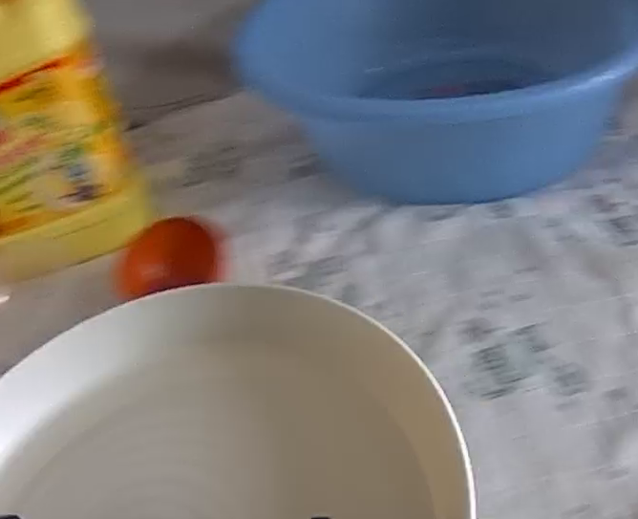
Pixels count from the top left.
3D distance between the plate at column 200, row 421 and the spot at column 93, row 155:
31.4 cm.
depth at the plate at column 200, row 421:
19.2 cm.
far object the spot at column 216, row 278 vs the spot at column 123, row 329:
The spot at column 216, row 278.
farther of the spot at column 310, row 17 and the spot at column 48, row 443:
The spot at column 310, row 17.
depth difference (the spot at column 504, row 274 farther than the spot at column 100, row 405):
15.9 cm.
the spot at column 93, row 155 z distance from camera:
45.9 cm.
